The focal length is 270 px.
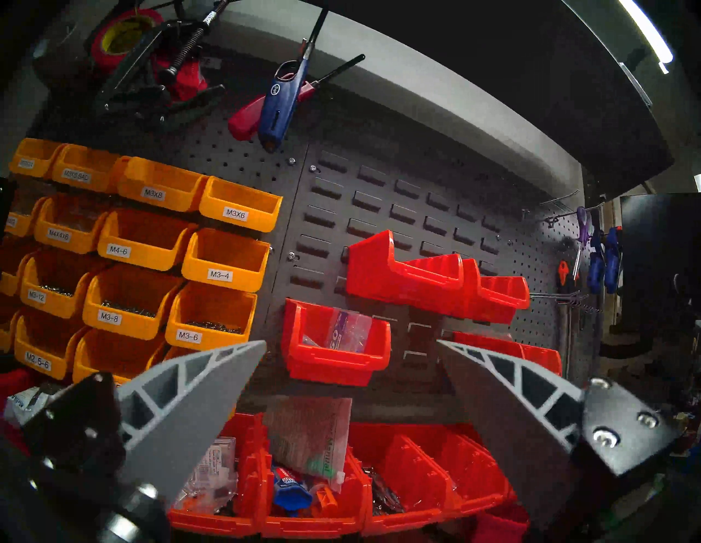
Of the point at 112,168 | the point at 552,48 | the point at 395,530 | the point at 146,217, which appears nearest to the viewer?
the point at 395,530

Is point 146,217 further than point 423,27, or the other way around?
point 423,27

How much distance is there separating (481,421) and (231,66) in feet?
1.87

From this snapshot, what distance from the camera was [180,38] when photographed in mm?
258

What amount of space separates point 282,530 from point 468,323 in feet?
1.48

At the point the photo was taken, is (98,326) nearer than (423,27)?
Yes

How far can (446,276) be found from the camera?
329 millimetres

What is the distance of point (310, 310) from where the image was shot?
1.312 ft

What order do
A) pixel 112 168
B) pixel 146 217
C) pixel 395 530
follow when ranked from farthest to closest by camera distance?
pixel 146 217 → pixel 112 168 → pixel 395 530

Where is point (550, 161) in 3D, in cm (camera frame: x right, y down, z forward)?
(71.5, -39.5, 85.3)

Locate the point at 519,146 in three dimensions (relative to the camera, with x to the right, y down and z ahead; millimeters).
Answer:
(551, -408, 796)

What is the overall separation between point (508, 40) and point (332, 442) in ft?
2.48

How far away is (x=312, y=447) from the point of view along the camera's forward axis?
0.949ft

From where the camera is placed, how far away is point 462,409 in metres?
0.49

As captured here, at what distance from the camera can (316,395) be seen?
0.40 metres

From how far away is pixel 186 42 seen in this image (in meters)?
0.24

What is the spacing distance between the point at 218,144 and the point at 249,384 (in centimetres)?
36.6

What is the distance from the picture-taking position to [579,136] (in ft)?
2.02

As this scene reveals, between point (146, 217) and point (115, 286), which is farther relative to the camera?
point (146, 217)

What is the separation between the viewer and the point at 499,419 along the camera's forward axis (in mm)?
72

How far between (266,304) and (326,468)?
0.753 ft

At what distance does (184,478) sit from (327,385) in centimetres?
36.7

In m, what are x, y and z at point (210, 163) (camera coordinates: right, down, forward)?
(-0.211, -0.164, 0.379)
